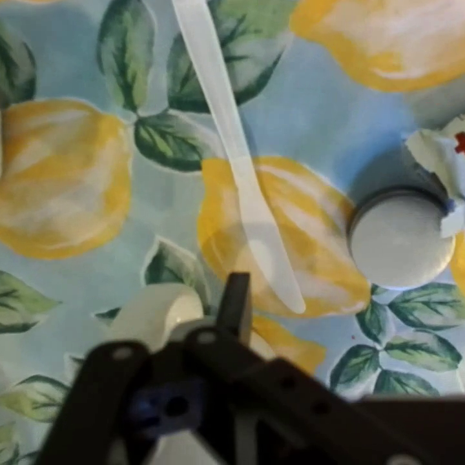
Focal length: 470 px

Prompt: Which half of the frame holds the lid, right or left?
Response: Right

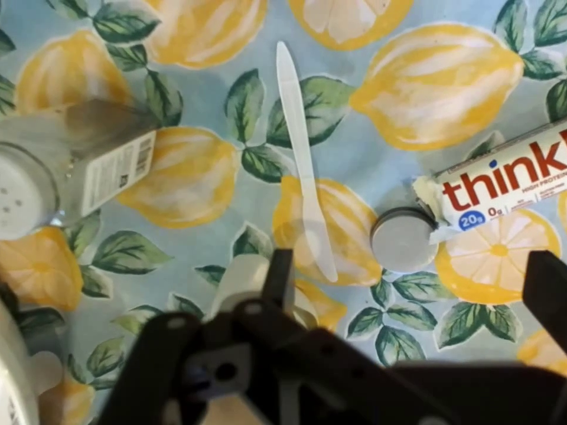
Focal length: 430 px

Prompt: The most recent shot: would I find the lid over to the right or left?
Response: Right

